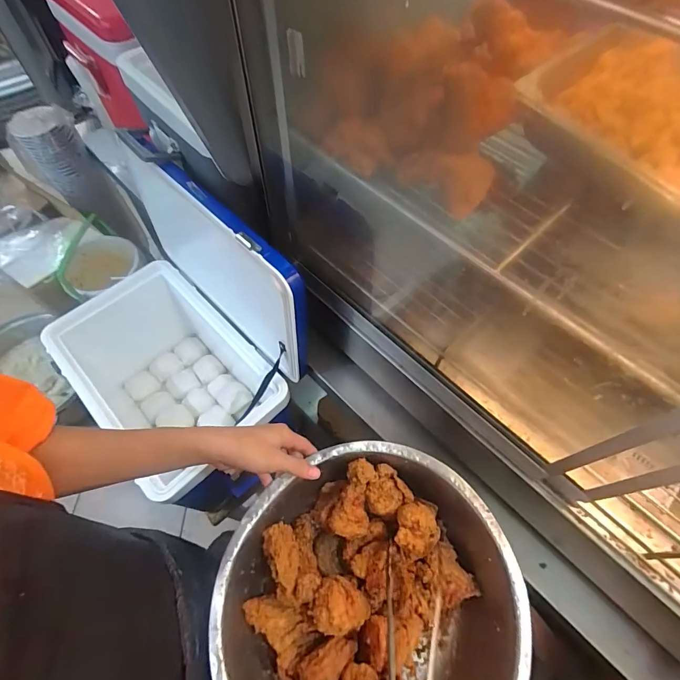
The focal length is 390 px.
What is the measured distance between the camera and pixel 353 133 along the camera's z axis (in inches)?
20.39

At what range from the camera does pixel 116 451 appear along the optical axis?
1.383ft

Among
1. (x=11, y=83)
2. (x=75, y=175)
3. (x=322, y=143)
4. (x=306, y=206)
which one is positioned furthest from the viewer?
(x=11, y=83)

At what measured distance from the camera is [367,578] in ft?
1.796

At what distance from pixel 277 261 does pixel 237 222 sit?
8.7 centimetres

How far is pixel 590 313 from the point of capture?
0.425 m

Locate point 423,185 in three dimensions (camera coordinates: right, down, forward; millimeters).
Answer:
(109, -200, 501)

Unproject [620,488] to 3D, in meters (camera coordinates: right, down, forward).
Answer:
(0.313, 0.166, 0.432)

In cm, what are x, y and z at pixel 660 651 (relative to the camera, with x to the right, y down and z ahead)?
(48.7, 47.3, 58.7)

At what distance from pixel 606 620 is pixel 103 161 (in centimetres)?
140.5

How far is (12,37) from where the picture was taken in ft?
4.974

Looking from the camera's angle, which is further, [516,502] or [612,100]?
[516,502]

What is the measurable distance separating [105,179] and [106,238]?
6.10 inches

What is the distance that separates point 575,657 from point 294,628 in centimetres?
109.3

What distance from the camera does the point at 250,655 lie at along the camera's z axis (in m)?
0.489

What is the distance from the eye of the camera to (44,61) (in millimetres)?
1598

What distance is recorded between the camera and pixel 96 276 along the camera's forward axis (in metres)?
1.093

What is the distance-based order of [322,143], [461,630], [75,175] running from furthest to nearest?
[75,175]
[461,630]
[322,143]

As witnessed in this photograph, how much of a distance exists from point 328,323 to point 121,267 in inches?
27.68

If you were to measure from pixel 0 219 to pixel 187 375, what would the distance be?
67.1 centimetres

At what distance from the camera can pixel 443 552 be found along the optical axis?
1.875ft

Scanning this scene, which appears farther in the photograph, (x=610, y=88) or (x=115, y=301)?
(x=115, y=301)

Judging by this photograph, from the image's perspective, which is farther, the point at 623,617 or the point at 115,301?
the point at 115,301
